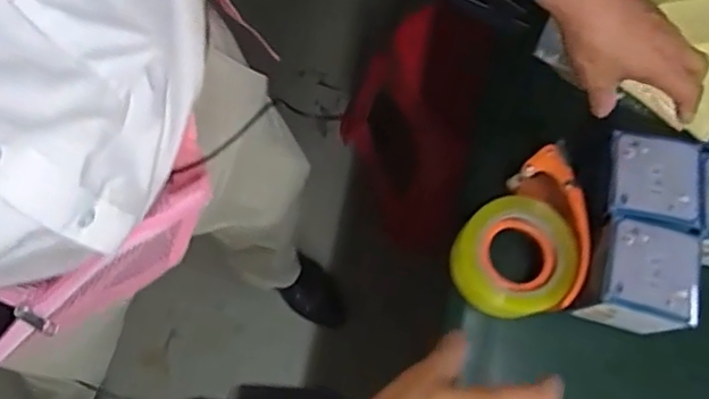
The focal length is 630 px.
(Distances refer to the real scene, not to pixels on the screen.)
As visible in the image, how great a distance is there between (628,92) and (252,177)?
441 mm

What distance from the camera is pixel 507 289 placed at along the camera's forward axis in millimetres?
623

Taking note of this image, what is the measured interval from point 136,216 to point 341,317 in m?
0.96

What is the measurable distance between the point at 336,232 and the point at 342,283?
105mm

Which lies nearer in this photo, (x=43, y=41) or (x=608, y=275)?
(x=43, y=41)

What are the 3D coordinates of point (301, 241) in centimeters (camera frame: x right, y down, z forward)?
(-11.5, 8.6, 134.6)

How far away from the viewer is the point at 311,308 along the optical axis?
1.32 meters

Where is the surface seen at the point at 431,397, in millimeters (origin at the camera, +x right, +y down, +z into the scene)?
(45, 118, 394)

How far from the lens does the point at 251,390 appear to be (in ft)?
1.32

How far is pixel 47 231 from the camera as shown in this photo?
0.33m

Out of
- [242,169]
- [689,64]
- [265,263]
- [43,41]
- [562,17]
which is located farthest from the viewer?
[265,263]

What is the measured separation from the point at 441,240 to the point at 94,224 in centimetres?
93.2

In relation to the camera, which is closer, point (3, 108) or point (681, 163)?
point (3, 108)

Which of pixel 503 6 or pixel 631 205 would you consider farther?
pixel 631 205

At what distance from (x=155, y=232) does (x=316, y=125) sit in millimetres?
991

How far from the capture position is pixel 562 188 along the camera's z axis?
635mm

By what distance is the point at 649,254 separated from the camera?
587mm

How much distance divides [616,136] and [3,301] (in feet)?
1.77

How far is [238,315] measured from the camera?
4.369 ft

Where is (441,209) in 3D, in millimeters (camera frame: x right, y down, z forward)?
(160, 17, 1207)

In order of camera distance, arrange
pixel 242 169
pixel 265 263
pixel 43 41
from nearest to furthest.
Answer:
1. pixel 43 41
2. pixel 242 169
3. pixel 265 263

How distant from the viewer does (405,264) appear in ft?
4.17

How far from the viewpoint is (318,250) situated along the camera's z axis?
1.34 m
